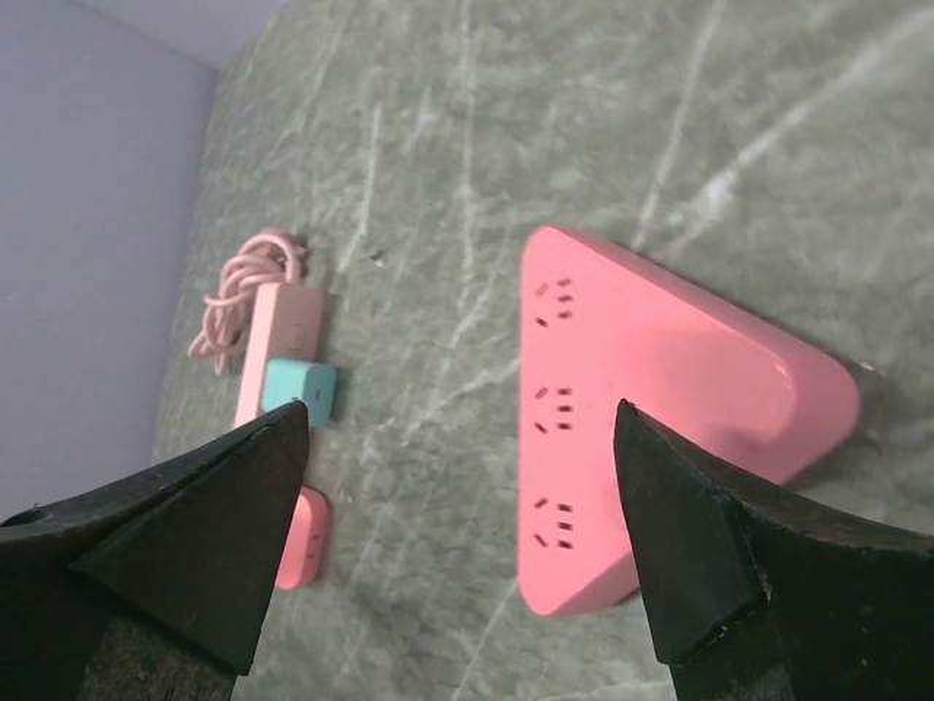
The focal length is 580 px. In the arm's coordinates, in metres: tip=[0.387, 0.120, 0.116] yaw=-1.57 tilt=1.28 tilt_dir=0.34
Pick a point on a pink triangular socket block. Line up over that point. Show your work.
Pink triangular socket block: at (615, 329)
Where the gripper would land: (670, 442)
Error right in the picture ≈ 0.007 m, ignoring height (the point only appears left of the landing spot because of the viewpoint)
Error up in the picture ≈ 0.035 m
Picture right, in the arm's axes = (cos(yaw), sin(yaw)) = (cos(-1.57), sin(-1.57)) = (0.001, -1.000)
Picture up, in the arm's axes = (-sin(yaw), cos(yaw)) = (1.000, 0.001)
Move = error right * picture right + error up * picture up = 0.007 * (0.001, -1.000) + 0.035 * (1.000, 0.001) = (0.035, -0.007) m
Target = tip + move = (0.387, 0.120) + (0.035, -0.007) = (0.422, 0.113) m
Distance to move = sqrt(0.035^2 + (-0.007)^2) = 0.036 m
Lined up to begin with (within 0.02 m)? 0.036 >= 0.02, so no
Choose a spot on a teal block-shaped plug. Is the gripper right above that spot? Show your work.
Teal block-shaped plug: at (302, 380)
Where the gripper would land: (670, 442)
Error right in the picture ≈ -0.243 m
Error up in the picture ≈ 0.053 m
Picture right, in the arm's axes = (cos(yaw), sin(yaw)) = (cos(-1.57), sin(-1.57)) = (0.001, -1.000)
Picture up, in the arm's axes = (-sin(yaw), cos(yaw)) = (1.000, 0.001)
Move = error right * picture right + error up * picture up = -0.243 * (0.001, -1.000) + 0.053 * (1.000, 0.001) = (0.053, 0.243) m
Target = tip + move = (0.387, 0.120) + (0.053, 0.243) = (0.440, 0.363) m
Distance to move = sqrt(0.053^2 + 0.243^2) = 0.249 m
Lined up (within 0.02 m)? 0.249 >= 0.02, so no
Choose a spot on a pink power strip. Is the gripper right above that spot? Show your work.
Pink power strip: at (286, 310)
Where the gripper would land: (670, 442)
Error right in the picture ≈ -0.272 m
Error up in the picture ≈ 0.108 m
Picture right, in the arm's axes = (cos(yaw), sin(yaw)) = (cos(-1.57), sin(-1.57)) = (0.001, -1.000)
Picture up, in the arm's axes = (-sin(yaw), cos(yaw)) = (1.000, 0.001)
Move = error right * picture right + error up * picture up = -0.272 * (0.001, -1.000) + 0.108 * (1.000, 0.001) = (0.108, 0.272) m
Target = tip + move = (0.387, 0.120) + (0.108, 0.272) = (0.495, 0.392) m
Distance to move = sqrt(0.108^2 + 0.272^2) = 0.293 m
Lined up (within 0.02 m)? 0.293 >= 0.02, so no
